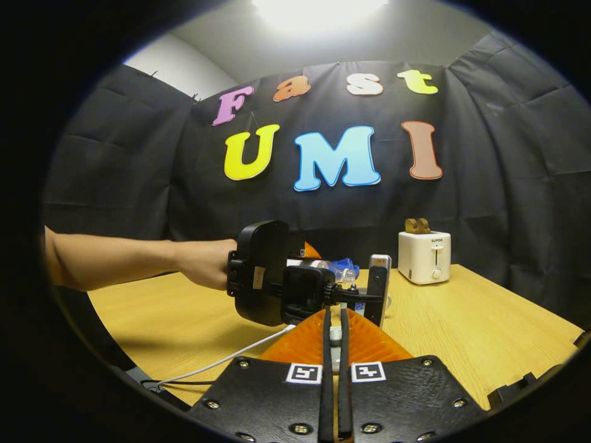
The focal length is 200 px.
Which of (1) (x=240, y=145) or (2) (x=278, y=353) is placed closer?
(2) (x=278, y=353)

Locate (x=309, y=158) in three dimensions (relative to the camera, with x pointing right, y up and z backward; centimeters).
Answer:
(5.2, 30.8, -81.0)

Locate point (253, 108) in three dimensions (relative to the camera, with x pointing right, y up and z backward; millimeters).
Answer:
(-276, 733, -957)

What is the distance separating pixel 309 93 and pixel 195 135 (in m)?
0.739

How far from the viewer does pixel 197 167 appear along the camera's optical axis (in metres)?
0.981

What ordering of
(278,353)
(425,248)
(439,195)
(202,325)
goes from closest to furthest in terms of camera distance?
(278,353) → (202,325) → (425,248) → (439,195)

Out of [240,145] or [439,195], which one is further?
[240,145]

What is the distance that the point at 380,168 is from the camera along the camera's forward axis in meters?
0.714

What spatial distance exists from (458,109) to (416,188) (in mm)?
583

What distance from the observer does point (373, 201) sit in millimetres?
721

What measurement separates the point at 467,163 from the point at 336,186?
0.611 m

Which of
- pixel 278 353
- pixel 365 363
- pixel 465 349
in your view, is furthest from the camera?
pixel 465 349

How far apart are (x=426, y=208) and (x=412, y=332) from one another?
23.64 inches

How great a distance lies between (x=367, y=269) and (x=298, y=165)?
578 mm

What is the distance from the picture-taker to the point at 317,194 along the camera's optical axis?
794 mm

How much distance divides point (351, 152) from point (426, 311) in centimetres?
71.2

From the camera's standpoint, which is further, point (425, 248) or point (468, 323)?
point (425, 248)

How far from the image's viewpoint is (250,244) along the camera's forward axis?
0.638 feet

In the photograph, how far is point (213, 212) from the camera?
93.5 cm

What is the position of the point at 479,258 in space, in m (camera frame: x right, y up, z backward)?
(0.751, -0.177, -0.539)

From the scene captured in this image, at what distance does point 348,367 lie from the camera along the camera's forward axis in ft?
0.214

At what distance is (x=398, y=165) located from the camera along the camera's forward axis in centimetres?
69.0

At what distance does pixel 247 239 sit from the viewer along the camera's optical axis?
197mm
